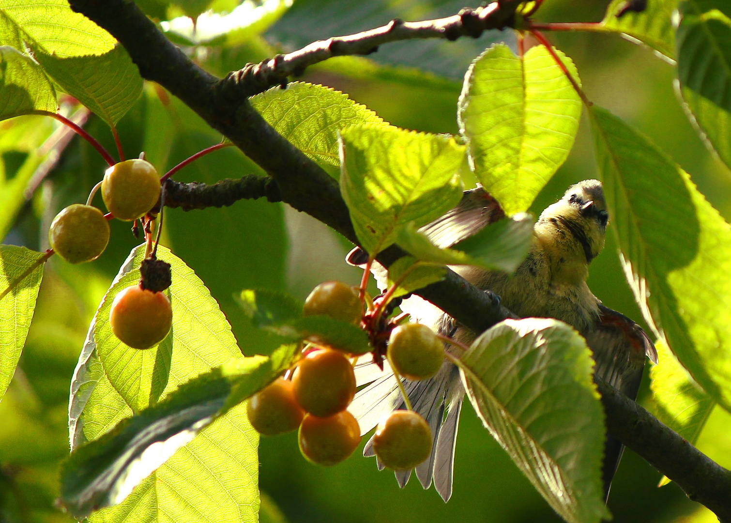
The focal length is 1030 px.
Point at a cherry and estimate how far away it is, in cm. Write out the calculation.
Position in the image: (324, 382)
Endpoints: (316, 415), (332, 350)
Size in pixels = sqrt((332 - 316)**2 + (415 - 350)**2) = 67 px
Physical size ~ 1.9 cm
Distance from the camera = focal length * physical size / size in pixels = 1030 * 1.9 / 67 = 29.2 cm
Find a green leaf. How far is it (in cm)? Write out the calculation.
Position in the image: (517, 121)
Endpoints: (510, 215), (531, 48)
Size in pixels = sqrt((531 - 510)**2 + (215 - 48)**2) = 168 px
Physical size ~ 5.2 cm
Distance from the camera = focal length * physical size / size in pixels = 1030 * 5.2 / 168 = 31.9 cm
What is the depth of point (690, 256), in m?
0.295
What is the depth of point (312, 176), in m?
0.333
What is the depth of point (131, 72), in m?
0.334
